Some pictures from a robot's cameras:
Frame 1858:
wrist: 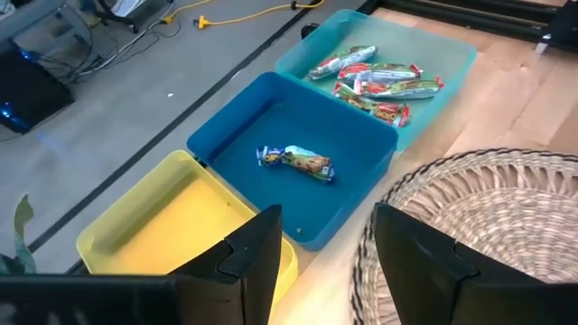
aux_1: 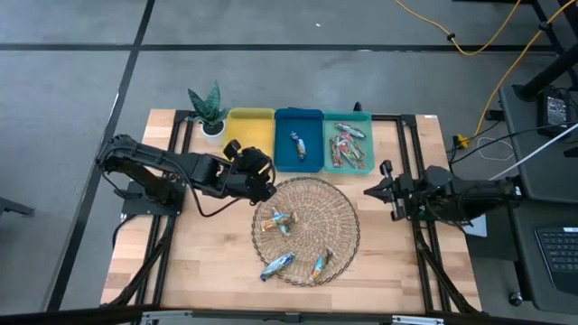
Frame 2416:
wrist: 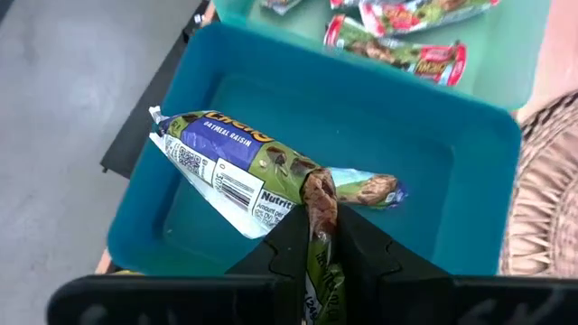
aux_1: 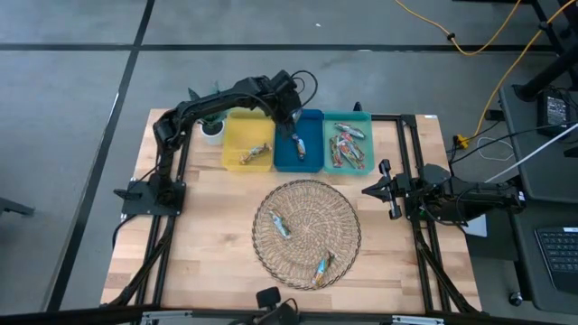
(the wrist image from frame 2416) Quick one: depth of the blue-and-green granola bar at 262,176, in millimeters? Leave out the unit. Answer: 110
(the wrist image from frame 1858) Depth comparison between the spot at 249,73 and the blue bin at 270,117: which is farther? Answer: spot at 249,73
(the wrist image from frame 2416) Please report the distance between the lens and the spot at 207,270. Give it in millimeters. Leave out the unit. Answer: 228
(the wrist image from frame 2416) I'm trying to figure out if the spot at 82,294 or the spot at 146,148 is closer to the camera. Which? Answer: spot at 82,294
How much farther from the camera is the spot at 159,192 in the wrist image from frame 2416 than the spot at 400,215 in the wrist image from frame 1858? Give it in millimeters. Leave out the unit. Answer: 141
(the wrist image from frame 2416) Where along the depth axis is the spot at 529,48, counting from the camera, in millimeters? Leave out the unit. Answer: 242
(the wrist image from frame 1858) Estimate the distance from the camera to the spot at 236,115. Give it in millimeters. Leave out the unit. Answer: 487
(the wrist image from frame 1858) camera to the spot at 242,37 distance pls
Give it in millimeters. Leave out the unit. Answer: 2269
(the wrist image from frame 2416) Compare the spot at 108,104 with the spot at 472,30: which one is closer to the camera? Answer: spot at 472,30
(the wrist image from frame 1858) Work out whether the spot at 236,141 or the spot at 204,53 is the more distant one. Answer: spot at 204,53
